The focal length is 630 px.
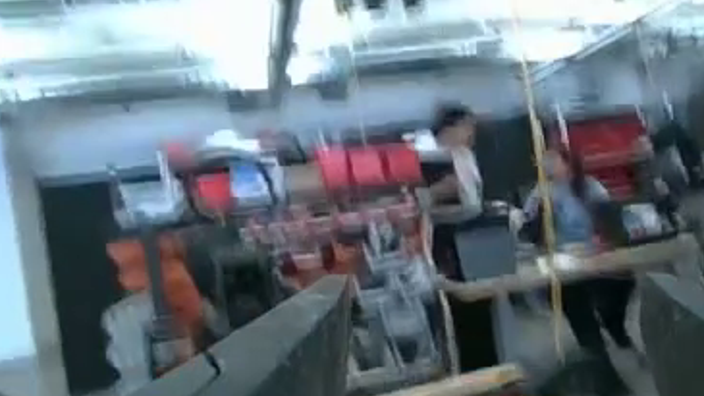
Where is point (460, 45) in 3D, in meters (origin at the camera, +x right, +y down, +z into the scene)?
(0.889, -1.244, 5.014)

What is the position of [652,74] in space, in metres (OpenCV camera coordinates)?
(2.619, -1.076, 5.127)

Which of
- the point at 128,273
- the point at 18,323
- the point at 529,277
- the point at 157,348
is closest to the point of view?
the point at 157,348

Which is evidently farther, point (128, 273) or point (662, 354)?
point (128, 273)

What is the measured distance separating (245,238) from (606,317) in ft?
9.283

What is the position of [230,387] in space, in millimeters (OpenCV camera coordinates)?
(-12, 20, 67)

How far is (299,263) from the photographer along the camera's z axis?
2406 mm

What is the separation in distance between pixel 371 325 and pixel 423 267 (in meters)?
0.296

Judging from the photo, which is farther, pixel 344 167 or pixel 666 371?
pixel 344 167

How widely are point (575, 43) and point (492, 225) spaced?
334.4 centimetres

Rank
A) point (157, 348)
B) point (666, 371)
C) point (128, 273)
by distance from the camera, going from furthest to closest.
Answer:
point (128, 273)
point (157, 348)
point (666, 371)

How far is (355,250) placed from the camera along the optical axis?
2414 mm

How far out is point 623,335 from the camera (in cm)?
306.8

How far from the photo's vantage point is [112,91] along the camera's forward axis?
4.779 meters

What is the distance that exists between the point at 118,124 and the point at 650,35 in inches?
172.36

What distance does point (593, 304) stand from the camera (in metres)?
3.046

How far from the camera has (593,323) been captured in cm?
308.1

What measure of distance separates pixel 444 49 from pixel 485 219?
294.5cm

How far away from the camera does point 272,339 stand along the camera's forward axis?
8.0 centimetres

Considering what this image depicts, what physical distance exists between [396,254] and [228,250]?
1774 mm

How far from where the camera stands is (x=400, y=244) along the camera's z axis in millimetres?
2397

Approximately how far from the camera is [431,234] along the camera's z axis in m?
2.470

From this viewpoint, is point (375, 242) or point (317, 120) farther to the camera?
point (317, 120)
